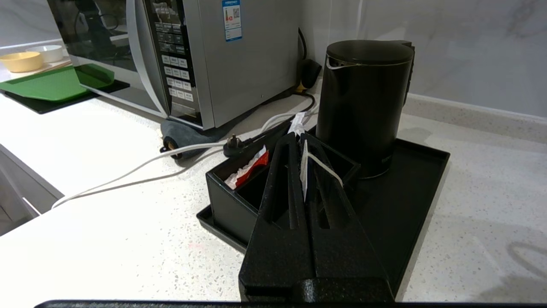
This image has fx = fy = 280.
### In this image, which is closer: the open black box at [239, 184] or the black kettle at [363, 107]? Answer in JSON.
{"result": "open black box"}

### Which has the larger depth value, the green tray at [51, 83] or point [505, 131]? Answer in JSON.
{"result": "green tray at [51, 83]"}

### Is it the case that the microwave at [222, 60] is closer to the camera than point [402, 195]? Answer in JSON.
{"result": false}

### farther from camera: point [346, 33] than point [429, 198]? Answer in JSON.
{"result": true}

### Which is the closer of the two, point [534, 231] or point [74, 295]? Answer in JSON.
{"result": "point [74, 295]"}

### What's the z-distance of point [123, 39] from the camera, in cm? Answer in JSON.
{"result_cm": 52.5}

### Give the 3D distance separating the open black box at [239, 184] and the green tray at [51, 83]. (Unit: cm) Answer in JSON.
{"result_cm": 80.8}

